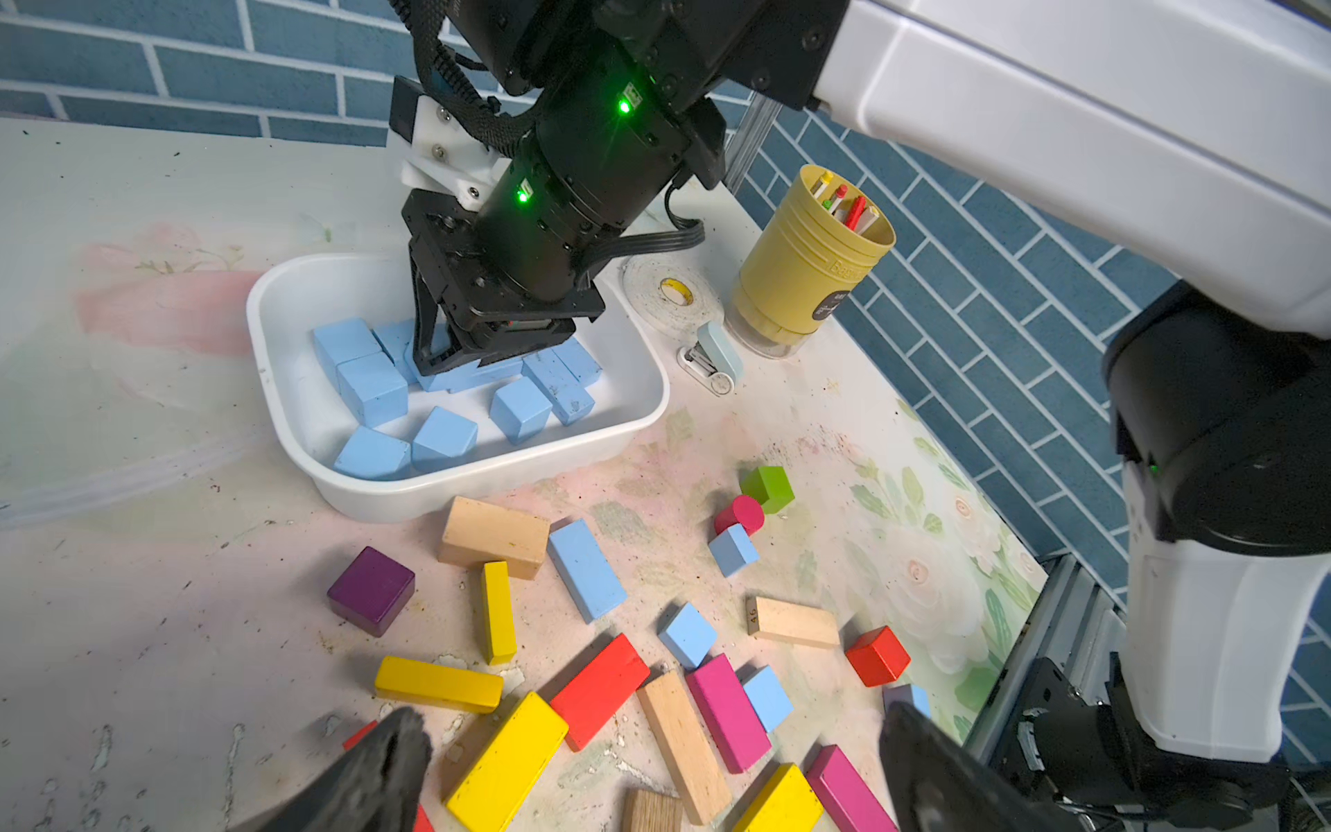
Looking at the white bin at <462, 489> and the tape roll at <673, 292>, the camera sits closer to the white bin.
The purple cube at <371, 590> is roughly 0.034 meters across.
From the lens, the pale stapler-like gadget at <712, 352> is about 0.445 meters away.
